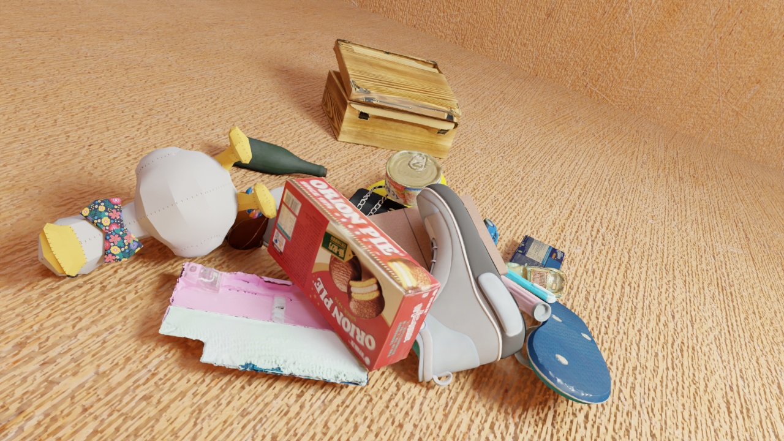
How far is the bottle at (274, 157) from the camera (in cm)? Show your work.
Opposite edges: (234, 164), (326, 174)
True size ≈ 16.7 cm
Size in pixels = √((326 - 234)² + (174 - 164)²) = 93 px
Focal length ≈ 560 px
Depth = focal length · true size / size in pixels = 560 · 16.7 / 93 = 100.6 cm
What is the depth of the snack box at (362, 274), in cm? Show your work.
Opposite edges: (283, 189), (415, 338)
True size ≈ 23.8 cm
Size in pixels = √((415 - 283)² + (338 - 189)²) = 199 px
Depth = focal length · true size / size in pixels = 560 · 23.8 / 199 = 67.0 cm
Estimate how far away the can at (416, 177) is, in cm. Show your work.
Opposite edges: (385, 178), (441, 178)
True size ≈ 8.6 cm
Size in pixels = 441 - 385 = 56 px
Depth = focal length · true size / size in pixels = 560 · 8.6 / 56 = 86.0 cm
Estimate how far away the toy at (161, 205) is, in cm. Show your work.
Opposite edges: (38, 253), (250, 160)
True size ≈ 28.5 cm
Size in pixels = √((250 - 38)² + (253 - 160)²) = 232 px
Depth = focal length · true size / size in pixels = 560 · 28.5 / 232 = 68.8 cm
